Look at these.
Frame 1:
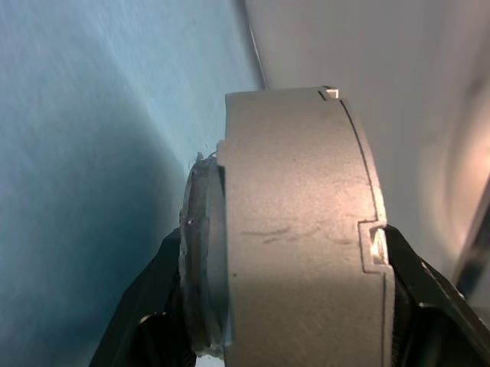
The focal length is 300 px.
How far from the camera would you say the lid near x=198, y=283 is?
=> Close to 6.7 centimeters.
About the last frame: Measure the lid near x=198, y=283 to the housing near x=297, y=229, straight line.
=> Around 2.6 centimeters, point to point.
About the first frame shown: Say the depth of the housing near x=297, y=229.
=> Roughly 6.0 centimeters.
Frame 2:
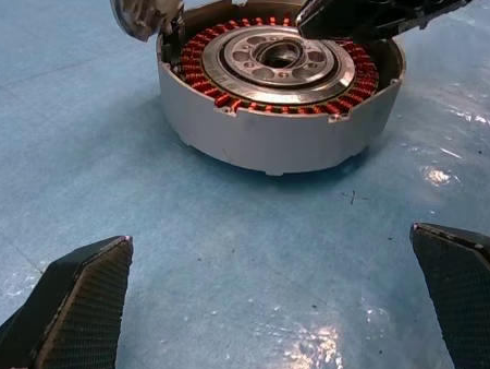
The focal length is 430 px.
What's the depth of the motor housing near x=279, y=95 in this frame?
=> Roughly 14.3 centimeters from the viewpoint.
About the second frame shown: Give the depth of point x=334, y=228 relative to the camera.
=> Depth: 14.1 centimeters.
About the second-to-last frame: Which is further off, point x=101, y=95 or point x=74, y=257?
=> The more distant is point x=101, y=95.
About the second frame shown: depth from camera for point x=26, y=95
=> About 16.6 centimeters from the camera.
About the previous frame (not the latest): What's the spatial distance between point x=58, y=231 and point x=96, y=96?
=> They're about 5.2 centimeters apart.
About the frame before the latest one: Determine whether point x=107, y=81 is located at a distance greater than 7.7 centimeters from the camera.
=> Yes.
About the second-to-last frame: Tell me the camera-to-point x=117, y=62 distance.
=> I'd estimate 12.4 centimeters.
